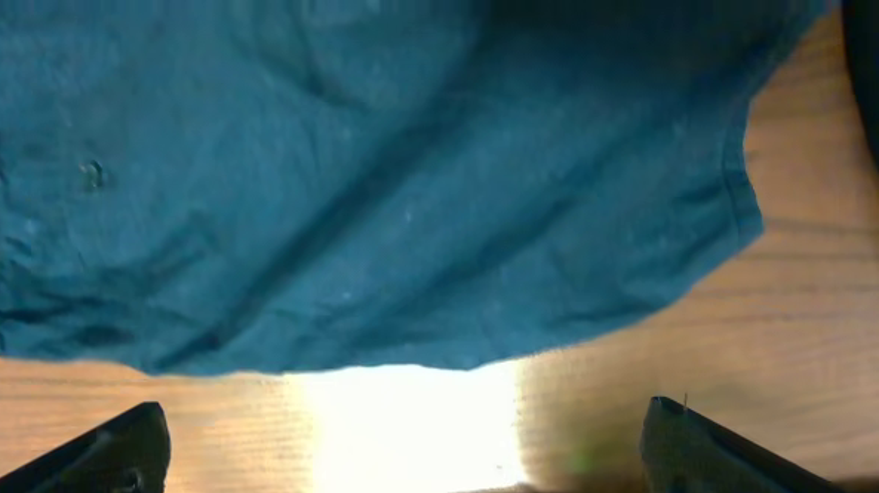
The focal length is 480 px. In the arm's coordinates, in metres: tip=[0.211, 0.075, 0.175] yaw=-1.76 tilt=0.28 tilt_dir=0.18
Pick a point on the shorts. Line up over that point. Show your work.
Shorts: at (374, 176)
Going straight down, the gripper lands at: (433, 284)
Error right in the picture ≈ -0.032 m
Error up in the picture ≈ 0.053 m
Picture right, in the arm's axes = (cos(yaw), sin(yaw)) = (cos(-1.76), sin(-1.76)) = (-0.188, -0.982)
Picture up, in the arm's axes = (-sin(yaw), cos(yaw)) = (0.982, -0.188)
Move = error right · picture right + error up · picture up = -0.032 · (-0.188, -0.982) + 0.053 · (0.982, -0.188) = (0.058, 0.021) m
Target = tip + move = (0.211, 0.075) + (0.058, 0.021) = (0.269, 0.096) m
Distance to move = √(0.058² + 0.021²) = 0.062 m
Lined up before the move (within 0.02 m)? 0.062 ≥ 0.02, so no
